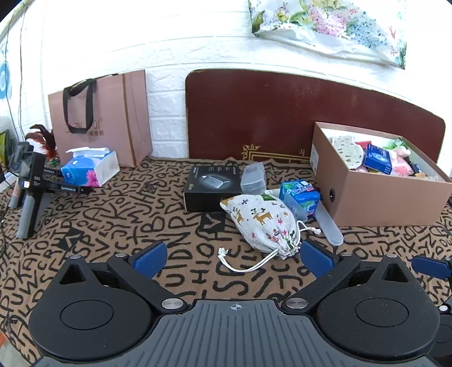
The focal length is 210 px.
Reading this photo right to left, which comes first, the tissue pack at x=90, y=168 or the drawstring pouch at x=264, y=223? the drawstring pouch
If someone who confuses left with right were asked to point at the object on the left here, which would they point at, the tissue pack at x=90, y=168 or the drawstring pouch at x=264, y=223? the drawstring pouch
